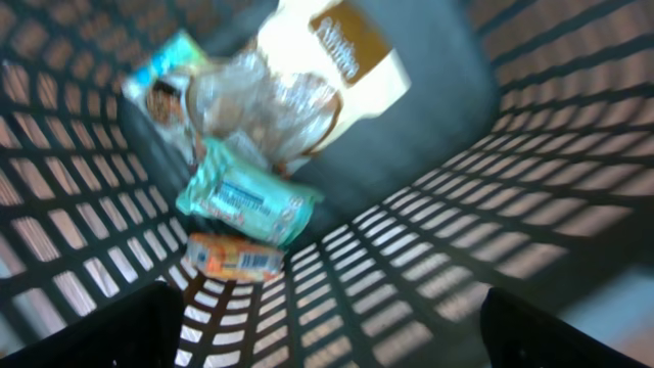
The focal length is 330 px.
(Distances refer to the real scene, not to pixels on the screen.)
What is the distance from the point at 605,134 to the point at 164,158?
0.36 m

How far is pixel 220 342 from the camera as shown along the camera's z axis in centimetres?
24.1

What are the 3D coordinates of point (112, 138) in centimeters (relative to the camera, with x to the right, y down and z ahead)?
(-19.6, -4.3, 30.0)

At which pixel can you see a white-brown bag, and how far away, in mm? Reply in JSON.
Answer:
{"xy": [327, 72], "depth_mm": 308}

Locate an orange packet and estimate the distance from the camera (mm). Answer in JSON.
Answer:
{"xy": [236, 259], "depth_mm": 297}

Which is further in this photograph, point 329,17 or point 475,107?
point 475,107

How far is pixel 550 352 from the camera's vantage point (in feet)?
0.22

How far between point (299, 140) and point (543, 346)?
0.28 meters

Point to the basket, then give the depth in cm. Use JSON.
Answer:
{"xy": [531, 134], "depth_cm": 28.7}

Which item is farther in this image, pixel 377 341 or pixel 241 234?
pixel 241 234

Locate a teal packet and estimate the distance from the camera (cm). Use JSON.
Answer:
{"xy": [246, 199], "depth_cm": 30.9}

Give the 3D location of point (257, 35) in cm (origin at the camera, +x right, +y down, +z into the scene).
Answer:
(-6.7, -14.2, 31.2)

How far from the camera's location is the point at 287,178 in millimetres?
341

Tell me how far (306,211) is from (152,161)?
0.16 metres

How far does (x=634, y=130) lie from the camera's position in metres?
0.20

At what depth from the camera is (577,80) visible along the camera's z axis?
256 mm

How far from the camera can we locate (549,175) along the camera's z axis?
225 mm

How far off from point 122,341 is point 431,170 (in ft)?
1.09

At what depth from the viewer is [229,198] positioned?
1.005ft

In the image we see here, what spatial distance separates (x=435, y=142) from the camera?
1.186 ft

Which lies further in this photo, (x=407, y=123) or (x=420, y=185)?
(x=407, y=123)
